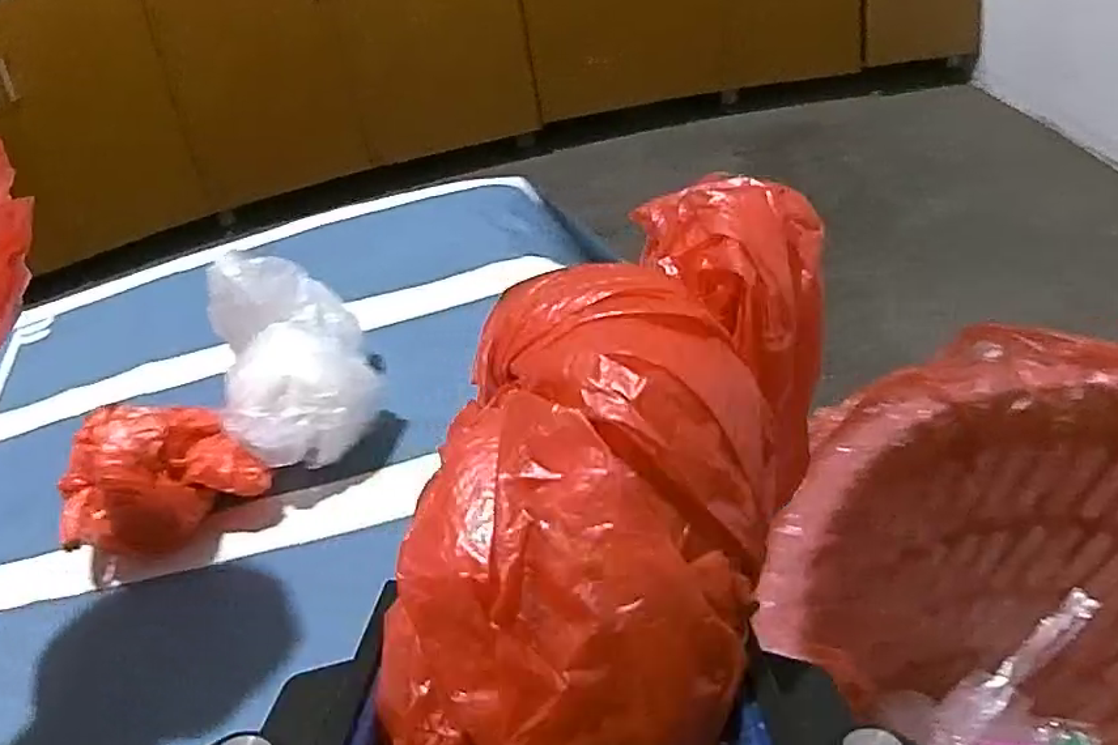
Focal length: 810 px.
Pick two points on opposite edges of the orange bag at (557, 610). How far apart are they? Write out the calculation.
True size ≈ 4.1 cm
Opposite edges: (398, 562), (742, 666)
Size in the image = sqrt((742 - 398)^2 + (666 - 562)^2) = 359 px
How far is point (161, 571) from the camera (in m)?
0.29
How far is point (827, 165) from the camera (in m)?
1.57
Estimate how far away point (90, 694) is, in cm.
24.6
